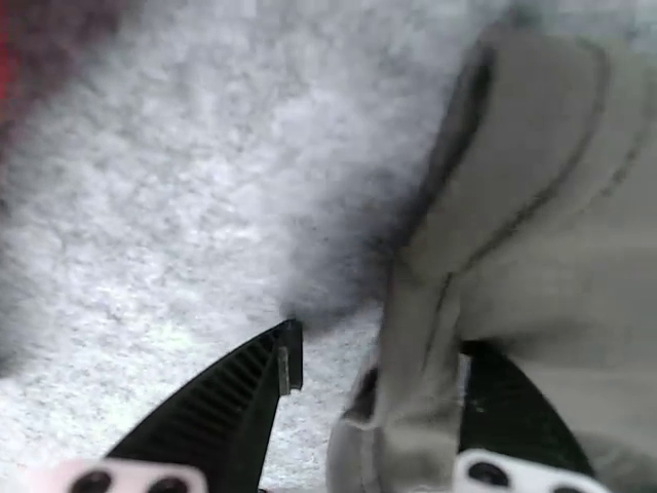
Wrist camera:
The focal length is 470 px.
between the point at x=24, y=456 and the point at x=400, y=194 which is further from camera
Tell me briefly.
The farther one is the point at x=24, y=456.
Measured from the camera, is the point at x=410, y=190 farther than the point at x=292, y=405?
No.
Looking at this photo, would you say the point at x=208, y=407 is nearer to the camera than the point at x=287, y=259?
Yes.
dist the point at x=400, y=194 to the point at x=287, y=259 (centimetres)? Tell me briefly.
Straight line: 3.3 cm.
Is distance camera to the point at x=469, y=470 smaller than 3.6 cm?
No.
what's the real distance the point at x=208, y=407 to the point at x=24, y=456
In centimetres, please. Tell me briefly.
roughly 16.7 cm
